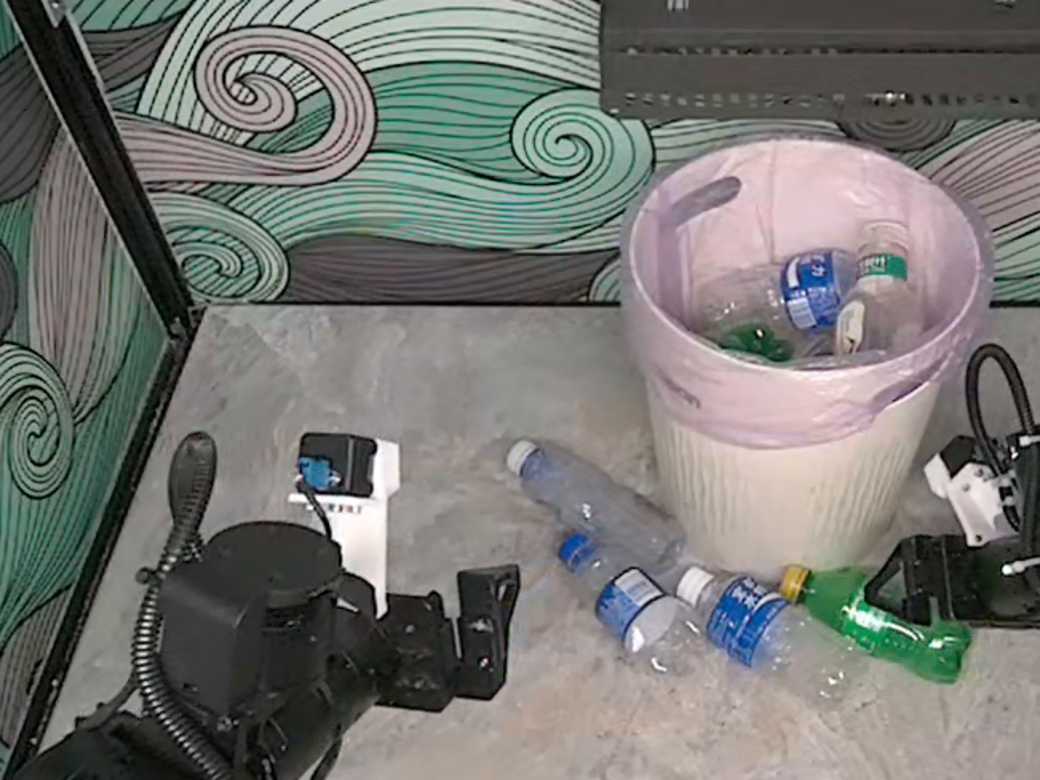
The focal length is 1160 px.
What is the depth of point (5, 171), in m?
0.970
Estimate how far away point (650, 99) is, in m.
1.057
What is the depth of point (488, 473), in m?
1.099
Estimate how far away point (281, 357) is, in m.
1.195
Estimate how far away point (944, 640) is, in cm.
92.2
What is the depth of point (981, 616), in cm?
86.3
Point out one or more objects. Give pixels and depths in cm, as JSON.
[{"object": "clear bottle white cap", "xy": [587, 499], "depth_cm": 102.5}]
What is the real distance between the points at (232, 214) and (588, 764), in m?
0.673
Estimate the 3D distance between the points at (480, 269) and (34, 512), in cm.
47.7
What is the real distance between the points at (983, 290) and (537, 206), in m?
0.501
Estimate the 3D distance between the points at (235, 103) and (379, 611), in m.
0.684
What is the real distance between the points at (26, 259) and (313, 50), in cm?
30.8
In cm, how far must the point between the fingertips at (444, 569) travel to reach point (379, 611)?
10.5
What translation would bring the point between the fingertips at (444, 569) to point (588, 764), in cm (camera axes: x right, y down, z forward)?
6.9, 18.5, 21.9
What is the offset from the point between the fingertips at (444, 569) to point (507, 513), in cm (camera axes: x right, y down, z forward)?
-1.8, 0.1, 37.2
